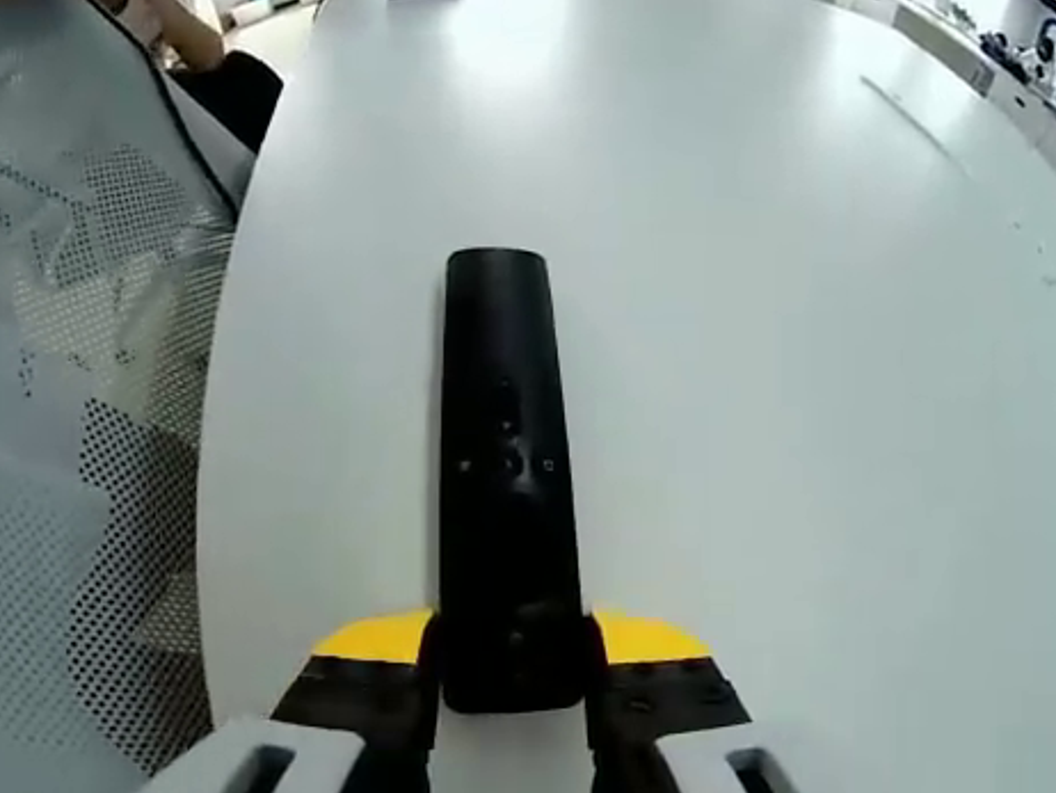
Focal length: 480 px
Input: Can you tell whether the long black remote is broader than 0.8 inches?
Output: Yes.
Input: Distance of the long black remote from the lens?
Output: It's about 4.3 inches away.
